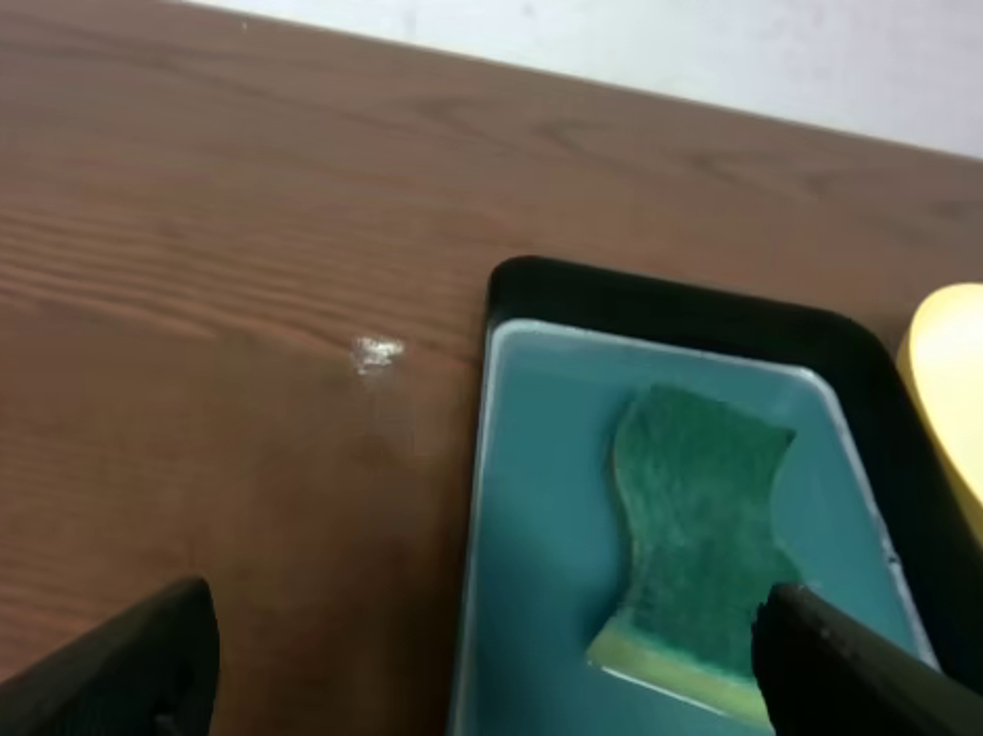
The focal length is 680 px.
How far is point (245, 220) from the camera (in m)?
0.354
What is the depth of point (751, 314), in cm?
32.0
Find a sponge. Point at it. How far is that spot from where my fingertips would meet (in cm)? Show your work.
Where the fingertips would meet: pixel (482, 618), depth ≈ 9.5 cm
Sponge: pixel (703, 521), depth ≈ 24.2 cm
Forward = object depth - fingertip depth = 24.2 - 9.5 = 14.7 cm
Right of the fingertips ≈ 7.7 cm
Down from the fingertips ≈ 1.8 cm
Total distance = sqrt(forward^2 + right^2 + down^2) = sqrt(14.7^2 + 7.7^2 + 1.8^2) = 16.7 cm
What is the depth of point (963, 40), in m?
0.508
